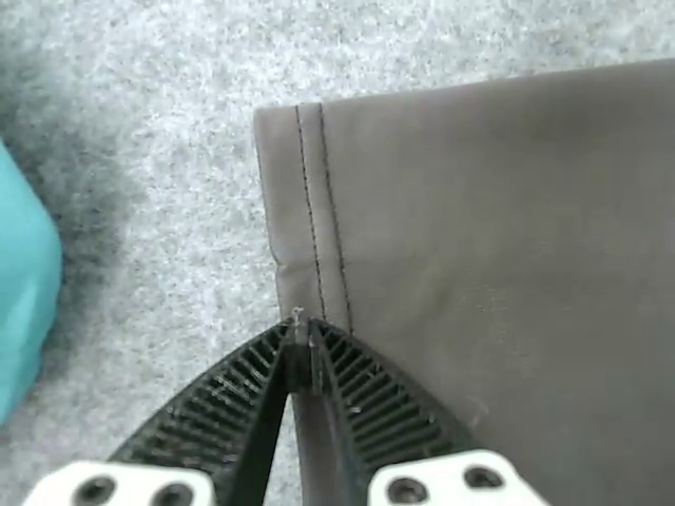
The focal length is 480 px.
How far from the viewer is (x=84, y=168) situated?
0.142 meters

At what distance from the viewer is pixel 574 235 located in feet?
0.418

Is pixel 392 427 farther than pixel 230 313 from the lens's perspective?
No

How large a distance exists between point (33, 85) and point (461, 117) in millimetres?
127

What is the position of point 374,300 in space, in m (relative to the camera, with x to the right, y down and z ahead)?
(0.013, 0.014, 0.128)

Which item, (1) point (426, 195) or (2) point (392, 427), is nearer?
(2) point (392, 427)

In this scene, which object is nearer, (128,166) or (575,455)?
(575,455)

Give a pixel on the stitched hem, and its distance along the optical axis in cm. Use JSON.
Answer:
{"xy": [315, 210], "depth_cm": 13.1}

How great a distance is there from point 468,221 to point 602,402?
5.6 cm

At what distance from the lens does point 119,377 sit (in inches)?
5.28

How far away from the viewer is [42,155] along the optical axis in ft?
0.467

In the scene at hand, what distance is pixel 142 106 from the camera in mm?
144

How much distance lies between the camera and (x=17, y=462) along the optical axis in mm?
132

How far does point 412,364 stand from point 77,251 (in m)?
0.100

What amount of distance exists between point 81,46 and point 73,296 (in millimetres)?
75

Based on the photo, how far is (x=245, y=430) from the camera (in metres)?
0.087

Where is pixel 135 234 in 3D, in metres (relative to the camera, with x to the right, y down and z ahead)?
(-0.055, -0.004, 0.139)

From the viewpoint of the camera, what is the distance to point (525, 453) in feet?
0.400
